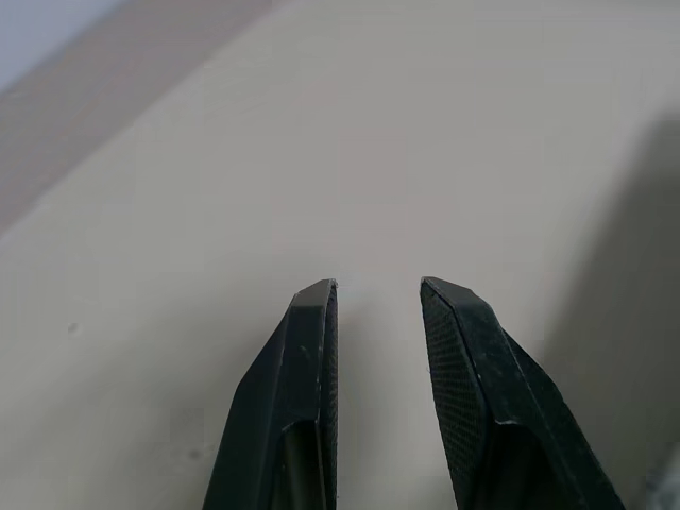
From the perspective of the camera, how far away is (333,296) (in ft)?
0.29

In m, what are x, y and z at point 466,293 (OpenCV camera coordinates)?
(0.025, 0.007, 0.083)

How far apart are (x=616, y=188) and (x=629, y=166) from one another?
0.01 meters

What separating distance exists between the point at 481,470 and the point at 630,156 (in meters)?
0.15

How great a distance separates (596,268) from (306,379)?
0.12 metres

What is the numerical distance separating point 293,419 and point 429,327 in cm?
4.2

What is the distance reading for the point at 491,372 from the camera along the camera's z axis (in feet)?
0.21

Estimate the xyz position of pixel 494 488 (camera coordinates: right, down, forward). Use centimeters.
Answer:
(2.3, 3.5, 6.3)

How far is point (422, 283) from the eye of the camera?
97 millimetres

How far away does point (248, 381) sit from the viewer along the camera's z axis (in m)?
0.07

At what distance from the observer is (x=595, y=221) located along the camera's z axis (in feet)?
0.49

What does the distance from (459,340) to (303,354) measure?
26mm

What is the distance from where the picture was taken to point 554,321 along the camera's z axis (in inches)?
5.34

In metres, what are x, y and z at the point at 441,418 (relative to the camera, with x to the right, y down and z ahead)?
(0.019, 0.031, 0.080)

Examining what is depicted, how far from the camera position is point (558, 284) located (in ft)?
0.47

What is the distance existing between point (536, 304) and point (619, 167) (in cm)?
6.9

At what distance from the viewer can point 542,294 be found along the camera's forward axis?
0.14m

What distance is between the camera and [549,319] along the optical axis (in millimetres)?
136
